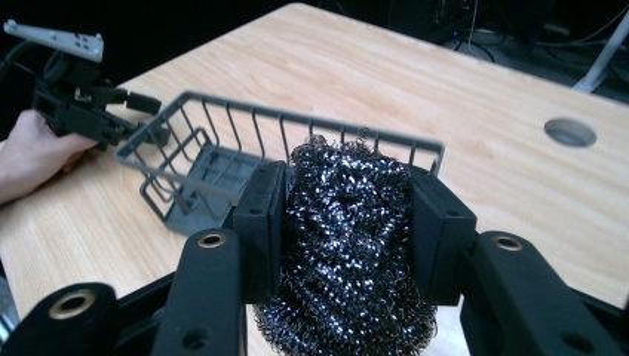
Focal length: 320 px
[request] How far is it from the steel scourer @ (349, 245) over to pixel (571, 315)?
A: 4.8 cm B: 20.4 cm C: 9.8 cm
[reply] A
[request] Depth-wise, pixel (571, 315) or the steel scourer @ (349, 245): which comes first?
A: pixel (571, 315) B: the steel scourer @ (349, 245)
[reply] A
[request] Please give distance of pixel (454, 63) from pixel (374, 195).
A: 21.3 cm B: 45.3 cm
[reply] B
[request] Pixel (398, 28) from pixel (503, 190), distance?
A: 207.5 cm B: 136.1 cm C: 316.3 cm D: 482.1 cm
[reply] B
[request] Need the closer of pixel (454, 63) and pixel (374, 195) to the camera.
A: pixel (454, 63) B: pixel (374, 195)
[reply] B
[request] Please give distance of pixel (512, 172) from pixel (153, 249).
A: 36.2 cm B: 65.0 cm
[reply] A
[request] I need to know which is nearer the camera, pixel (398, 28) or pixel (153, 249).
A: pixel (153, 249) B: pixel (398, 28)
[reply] A
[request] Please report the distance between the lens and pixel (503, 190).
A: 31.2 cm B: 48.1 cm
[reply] A
